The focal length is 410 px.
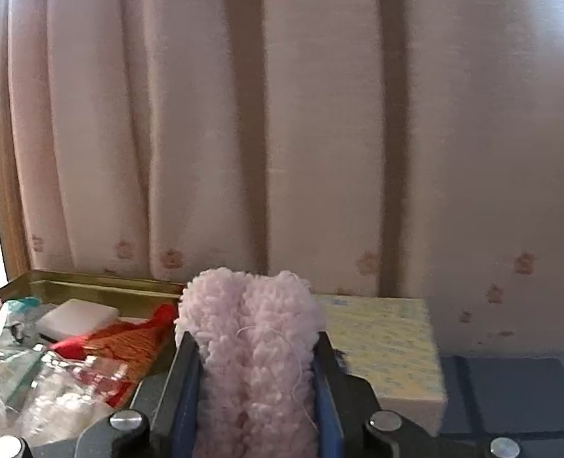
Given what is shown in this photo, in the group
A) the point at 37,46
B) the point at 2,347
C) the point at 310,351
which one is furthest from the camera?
the point at 37,46

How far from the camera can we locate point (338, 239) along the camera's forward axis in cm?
30.1

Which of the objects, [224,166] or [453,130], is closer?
[453,130]

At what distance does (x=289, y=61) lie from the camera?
0.264m

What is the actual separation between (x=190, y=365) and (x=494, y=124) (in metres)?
0.257

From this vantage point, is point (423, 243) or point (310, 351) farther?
point (423, 243)

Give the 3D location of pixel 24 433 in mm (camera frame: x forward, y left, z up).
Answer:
(176, 145, -117)

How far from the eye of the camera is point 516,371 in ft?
0.914

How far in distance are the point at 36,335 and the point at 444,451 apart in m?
0.312

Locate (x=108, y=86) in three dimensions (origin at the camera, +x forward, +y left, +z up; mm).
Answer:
(298, 140, 119)

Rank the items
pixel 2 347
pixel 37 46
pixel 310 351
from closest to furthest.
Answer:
pixel 310 351 → pixel 2 347 → pixel 37 46

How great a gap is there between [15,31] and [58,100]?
8.4 cm

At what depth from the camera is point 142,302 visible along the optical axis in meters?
0.332

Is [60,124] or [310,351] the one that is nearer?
[310,351]

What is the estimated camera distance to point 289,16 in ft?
0.829

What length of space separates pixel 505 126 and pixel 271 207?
18.4 cm

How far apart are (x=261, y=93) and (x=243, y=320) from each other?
8.46 inches

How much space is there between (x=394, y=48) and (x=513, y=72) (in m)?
0.088

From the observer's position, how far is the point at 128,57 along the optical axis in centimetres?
30.1

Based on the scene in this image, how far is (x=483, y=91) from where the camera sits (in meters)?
0.247

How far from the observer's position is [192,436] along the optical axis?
8.3cm

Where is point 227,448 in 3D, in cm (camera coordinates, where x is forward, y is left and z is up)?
(8.4, 1.2, -5.1)

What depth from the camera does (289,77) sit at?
0.268 meters
